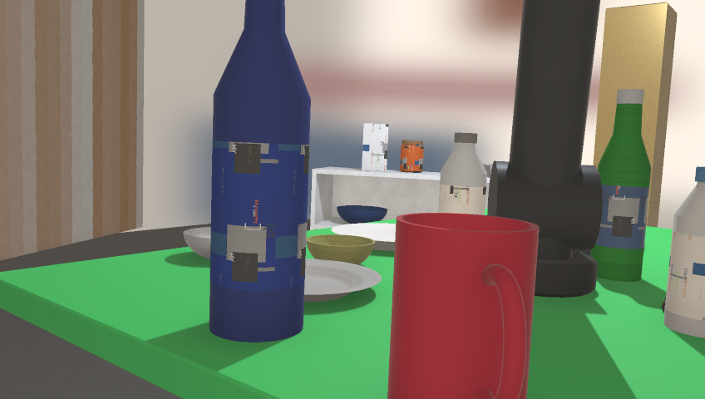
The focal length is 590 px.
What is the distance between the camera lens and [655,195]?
2335 mm

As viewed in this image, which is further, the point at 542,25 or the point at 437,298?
the point at 542,25

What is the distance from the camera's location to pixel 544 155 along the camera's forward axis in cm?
61.9

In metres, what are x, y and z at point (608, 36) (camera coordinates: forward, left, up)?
(2.321, -1.014, 0.645)

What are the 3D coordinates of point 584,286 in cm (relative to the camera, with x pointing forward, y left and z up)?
(62.2, -24.7, -9.2)

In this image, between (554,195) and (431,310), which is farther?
(554,195)

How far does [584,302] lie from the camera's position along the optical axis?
0.598 metres

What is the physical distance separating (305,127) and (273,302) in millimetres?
135

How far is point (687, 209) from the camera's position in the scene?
1.671 ft

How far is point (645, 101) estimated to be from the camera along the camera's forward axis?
88.55 inches

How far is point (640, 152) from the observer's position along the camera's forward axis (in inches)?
27.52

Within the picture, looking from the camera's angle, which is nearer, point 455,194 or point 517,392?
point 517,392

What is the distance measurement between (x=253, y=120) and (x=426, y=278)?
7.64 inches

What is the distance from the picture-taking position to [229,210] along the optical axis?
0.436 metres

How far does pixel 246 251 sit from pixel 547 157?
349 mm

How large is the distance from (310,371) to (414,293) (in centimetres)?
12.4

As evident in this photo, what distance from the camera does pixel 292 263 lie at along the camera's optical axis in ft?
1.477
